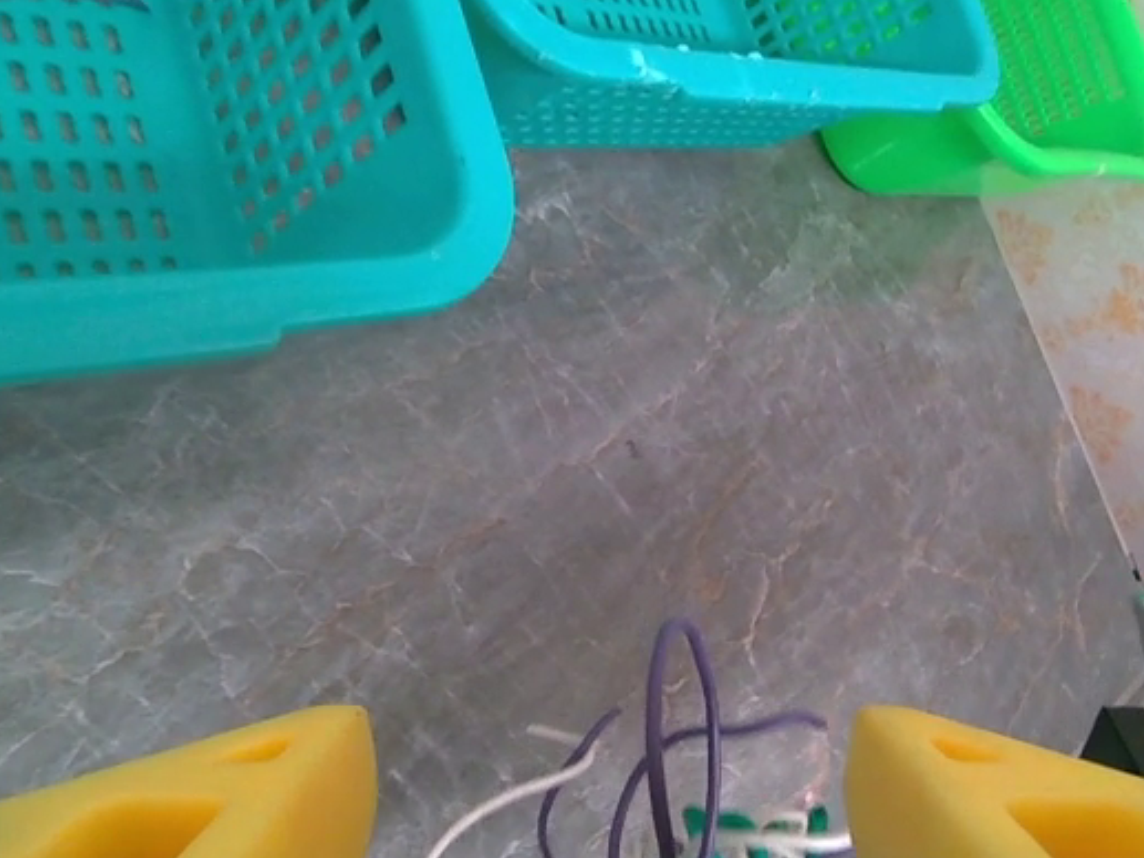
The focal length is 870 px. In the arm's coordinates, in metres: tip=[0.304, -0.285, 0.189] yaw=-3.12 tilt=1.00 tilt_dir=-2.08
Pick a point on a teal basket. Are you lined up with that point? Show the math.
Teal basket: pixel (213, 166)
Spot straight below the gripper: (206, 751)
Gap right in the picture ~ -0.025 m
Gap up in the picture ~ 0.164 m
Picture right, in the arm's axes = (cos(yaw), sin(yaw)) = (cos(-3.12), sin(-3.12)) = (-1.000, -0.022)
Picture up, in the arm's axes = (-sin(yaw), cos(yaw)) = (0.022, -1.000)
Move = gap right * picture right + gap up * picture up = -0.025 * (-1.000, -0.022) + 0.164 * (0.022, -1.000) = (0.029, -0.163) m
Goal = tip + move = (0.304, -0.285) + (0.029, -0.163) = (0.333, -0.448) m
Distance to move = sqrt(0.029**2 + (-0.163)**2) = 0.166 m
Lined up (within 0.02 m)? 0.166 >= 0.02, so no
